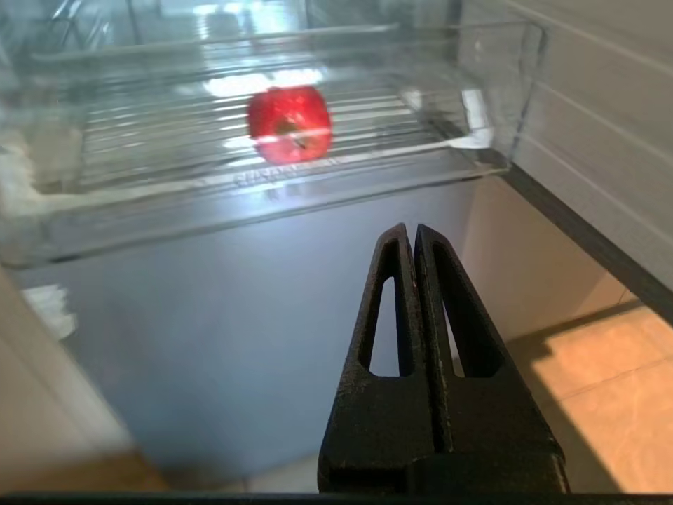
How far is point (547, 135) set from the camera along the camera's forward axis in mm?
394

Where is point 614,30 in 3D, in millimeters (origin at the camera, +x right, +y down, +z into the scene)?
(194, -155, 301)

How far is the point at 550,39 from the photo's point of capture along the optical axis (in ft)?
1.171

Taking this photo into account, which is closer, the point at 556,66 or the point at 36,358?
the point at 556,66

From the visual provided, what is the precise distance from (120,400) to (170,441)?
0.168m

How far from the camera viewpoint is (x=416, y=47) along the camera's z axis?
576 mm

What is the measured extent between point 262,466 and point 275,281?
1.887 feet

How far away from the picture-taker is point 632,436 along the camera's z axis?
3.500 feet

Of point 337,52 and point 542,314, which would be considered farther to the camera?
point 542,314

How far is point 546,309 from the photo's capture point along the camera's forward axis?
1128 mm

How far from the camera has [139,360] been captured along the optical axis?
681mm

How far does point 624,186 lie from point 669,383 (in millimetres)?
1151

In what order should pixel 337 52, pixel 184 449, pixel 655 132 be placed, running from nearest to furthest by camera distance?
pixel 655 132, pixel 337 52, pixel 184 449

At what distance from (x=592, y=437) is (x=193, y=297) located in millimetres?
1014

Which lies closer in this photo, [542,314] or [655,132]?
[655,132]

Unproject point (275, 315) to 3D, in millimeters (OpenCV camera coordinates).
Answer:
(-92, 96, 708)

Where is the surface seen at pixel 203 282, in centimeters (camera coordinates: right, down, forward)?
(-17.6, 3.9, 62.1)

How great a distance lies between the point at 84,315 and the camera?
0.597 meters

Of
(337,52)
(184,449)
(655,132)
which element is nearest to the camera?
(655,132)

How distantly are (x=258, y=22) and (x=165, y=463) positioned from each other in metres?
0.799

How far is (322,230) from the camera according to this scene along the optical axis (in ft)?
2.050

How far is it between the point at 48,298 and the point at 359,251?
15.50 inches

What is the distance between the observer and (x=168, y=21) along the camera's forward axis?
0.509 meters
